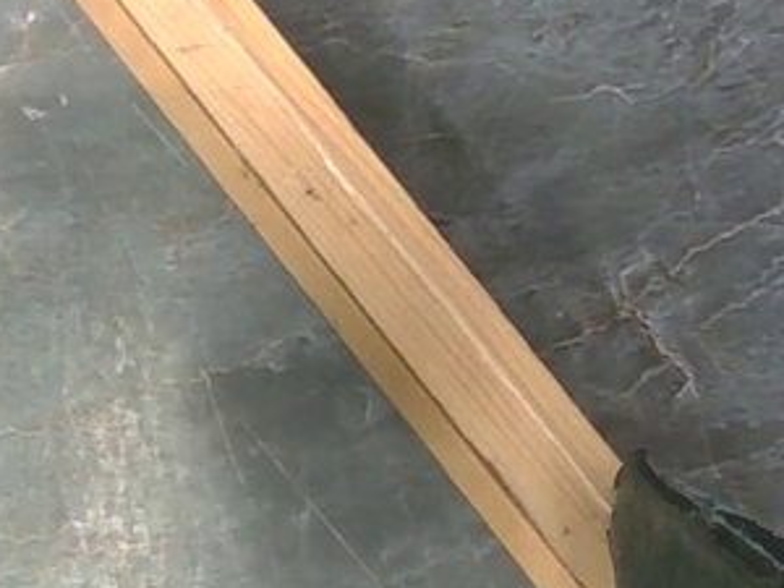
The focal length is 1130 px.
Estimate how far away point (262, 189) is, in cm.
16.8
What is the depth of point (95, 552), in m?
0.20
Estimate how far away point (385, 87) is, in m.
0.17
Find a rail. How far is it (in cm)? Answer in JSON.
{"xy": [291, 176], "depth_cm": 16.2}
